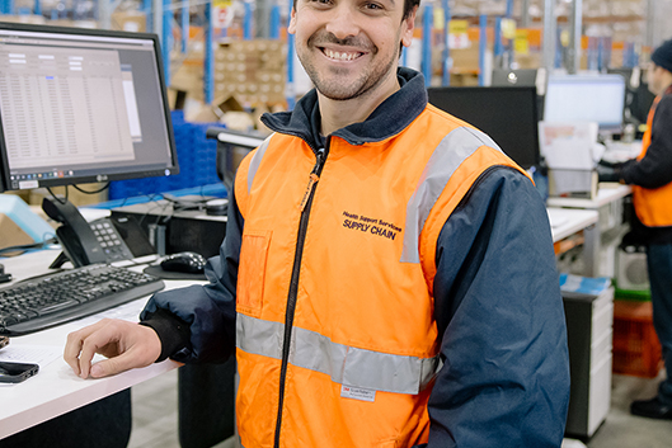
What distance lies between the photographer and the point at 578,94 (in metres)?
5.78

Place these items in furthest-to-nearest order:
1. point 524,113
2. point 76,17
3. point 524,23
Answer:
point 76,17 > point 524,23 > point 524,113

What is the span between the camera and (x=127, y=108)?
244 centimetres

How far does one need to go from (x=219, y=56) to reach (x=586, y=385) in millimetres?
5080

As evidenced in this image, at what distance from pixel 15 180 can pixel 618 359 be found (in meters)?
3.40

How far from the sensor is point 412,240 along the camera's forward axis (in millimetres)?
1364

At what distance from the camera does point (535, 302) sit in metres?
1.31

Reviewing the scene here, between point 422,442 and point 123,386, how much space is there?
52 cm

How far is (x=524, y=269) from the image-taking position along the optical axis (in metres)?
1.31

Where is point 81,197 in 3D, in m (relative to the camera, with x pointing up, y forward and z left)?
(0.10, 3.09, 0.88)

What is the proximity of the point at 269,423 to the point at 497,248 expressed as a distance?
19.7 inches

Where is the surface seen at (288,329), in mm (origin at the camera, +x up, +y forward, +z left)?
(-173, 1456, 76)

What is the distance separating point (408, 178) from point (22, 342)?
81 cm

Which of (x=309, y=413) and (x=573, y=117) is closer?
(x=309, y=413)

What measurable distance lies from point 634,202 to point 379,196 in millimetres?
2862

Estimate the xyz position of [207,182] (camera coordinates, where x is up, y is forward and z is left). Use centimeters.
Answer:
(16, 338, 49)

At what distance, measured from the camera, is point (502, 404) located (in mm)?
1272

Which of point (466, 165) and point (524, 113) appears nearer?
point (466, 165)

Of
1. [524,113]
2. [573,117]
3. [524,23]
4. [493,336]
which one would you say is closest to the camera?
[493,336]

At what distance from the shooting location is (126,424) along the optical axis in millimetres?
3016

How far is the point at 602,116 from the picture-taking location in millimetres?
5767

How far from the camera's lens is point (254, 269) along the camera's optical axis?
5.03 ft

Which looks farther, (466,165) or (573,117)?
(573,117)
